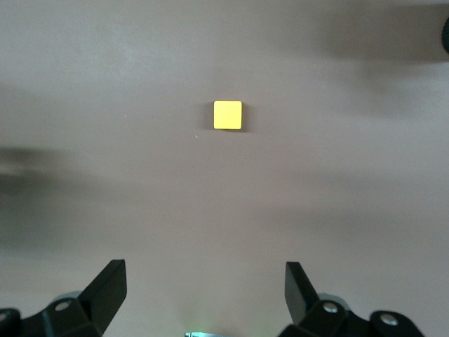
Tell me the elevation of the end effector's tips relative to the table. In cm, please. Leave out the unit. 39.8
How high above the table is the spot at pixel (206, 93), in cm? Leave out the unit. 0.0
